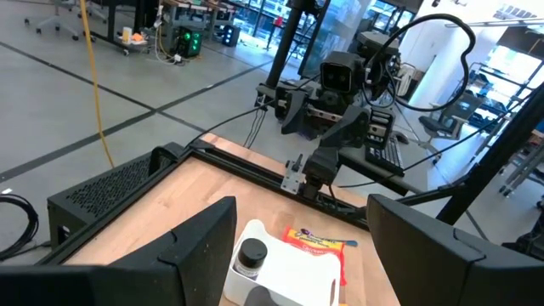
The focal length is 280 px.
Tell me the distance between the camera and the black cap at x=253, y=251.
0.439 metres

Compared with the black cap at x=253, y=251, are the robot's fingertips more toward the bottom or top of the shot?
top

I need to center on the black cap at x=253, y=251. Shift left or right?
left

